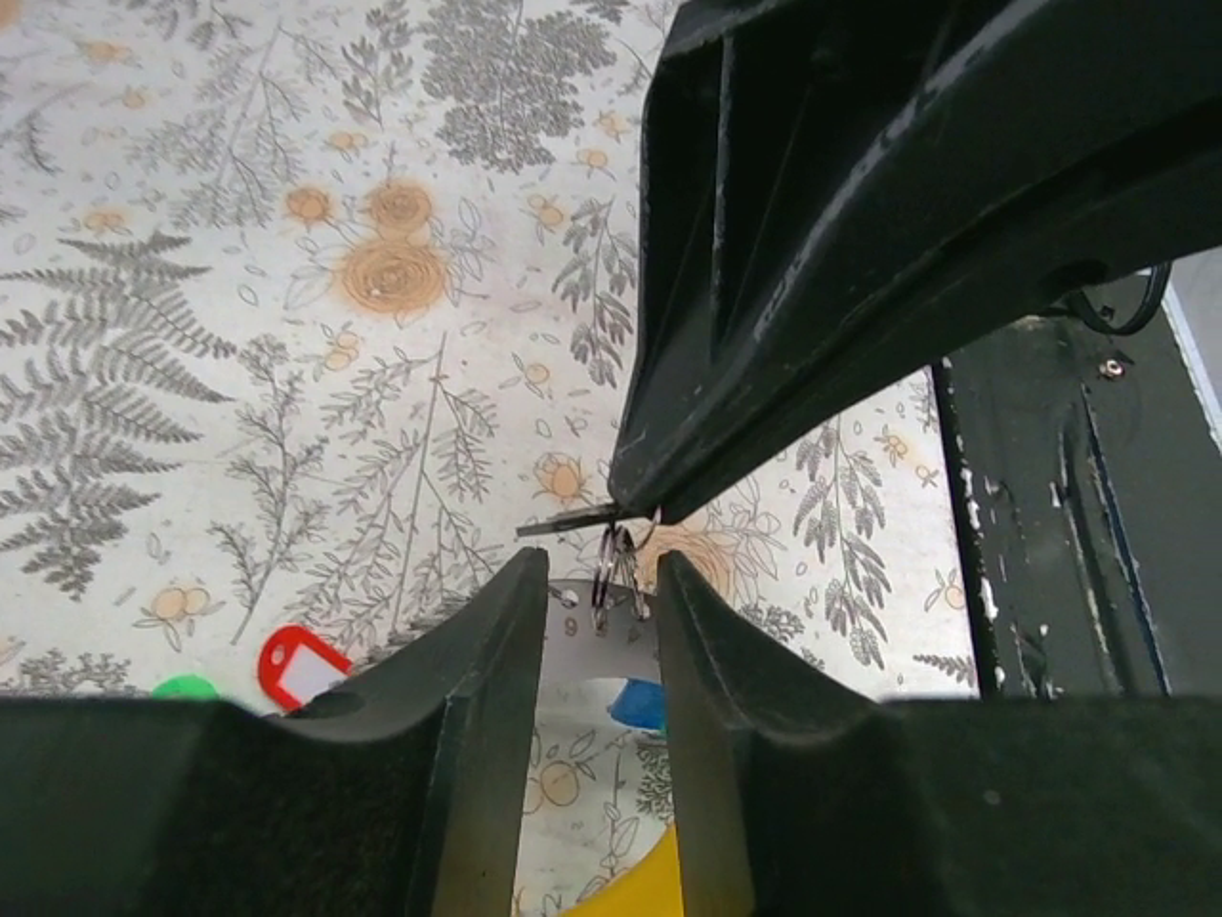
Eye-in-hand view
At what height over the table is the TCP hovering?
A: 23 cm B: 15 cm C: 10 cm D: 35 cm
C
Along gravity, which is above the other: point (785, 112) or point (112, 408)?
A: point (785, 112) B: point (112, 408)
A
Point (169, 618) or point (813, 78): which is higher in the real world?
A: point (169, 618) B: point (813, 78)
B
